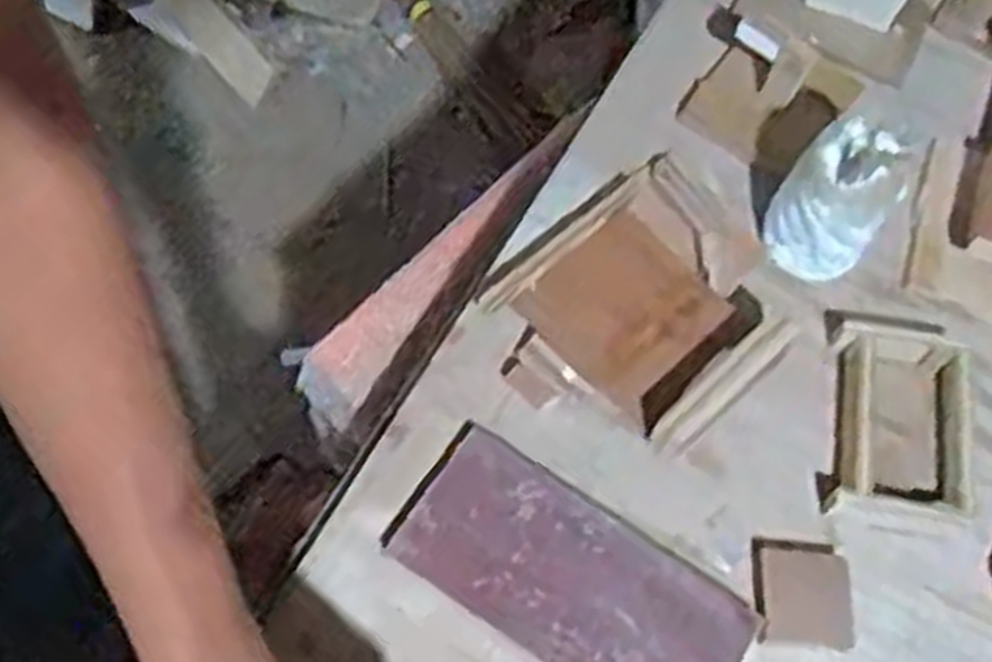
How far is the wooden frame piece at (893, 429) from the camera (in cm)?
67.4
